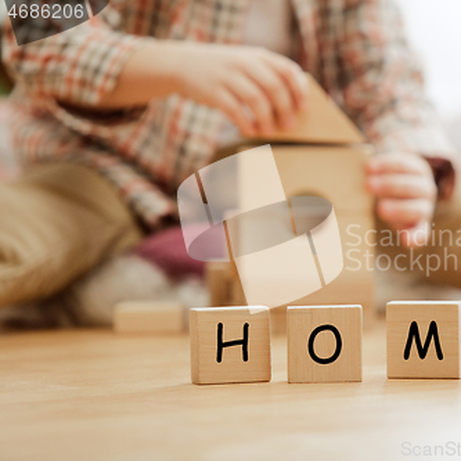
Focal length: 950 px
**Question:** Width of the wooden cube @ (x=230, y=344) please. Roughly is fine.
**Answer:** Approx. 40 millimetres.

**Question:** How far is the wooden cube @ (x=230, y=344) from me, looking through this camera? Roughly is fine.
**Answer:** Approx. 479 millimetres.

